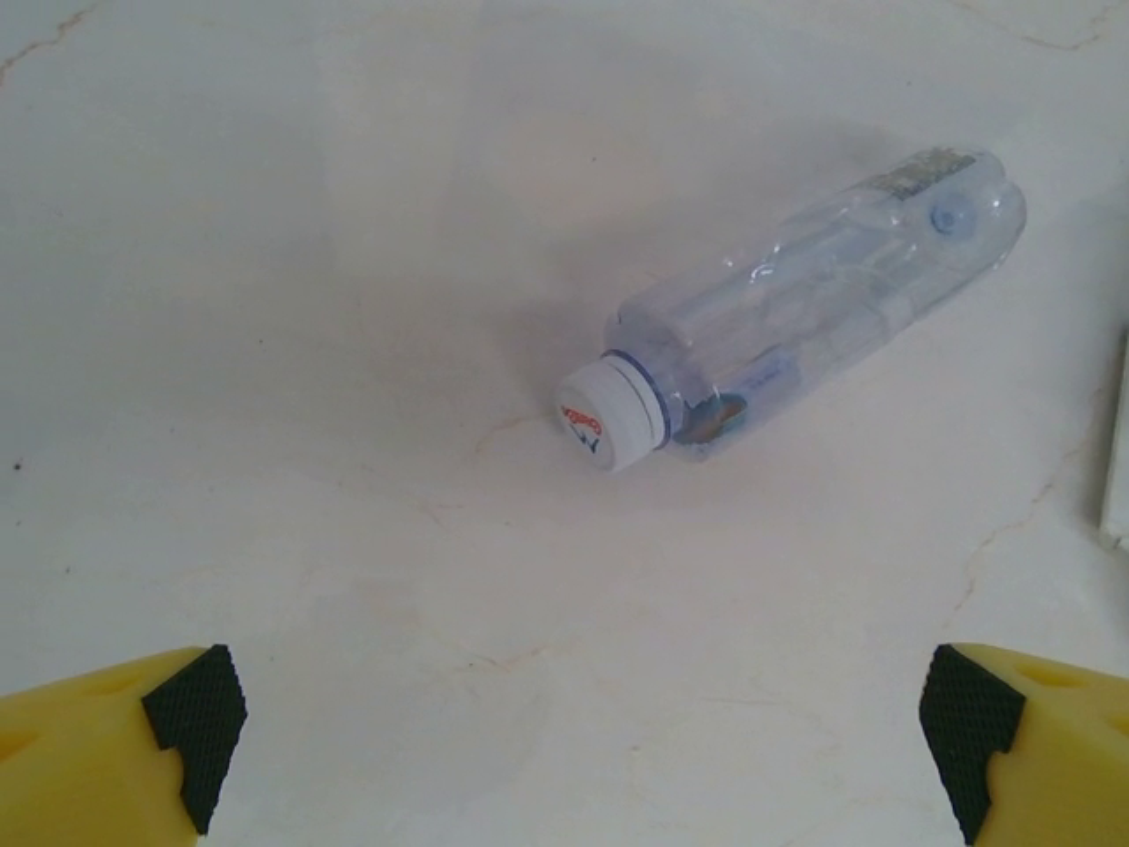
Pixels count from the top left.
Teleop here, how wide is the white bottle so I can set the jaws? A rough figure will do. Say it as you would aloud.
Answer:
five centimetres
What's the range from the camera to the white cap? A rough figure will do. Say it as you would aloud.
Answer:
nineteen centimetres
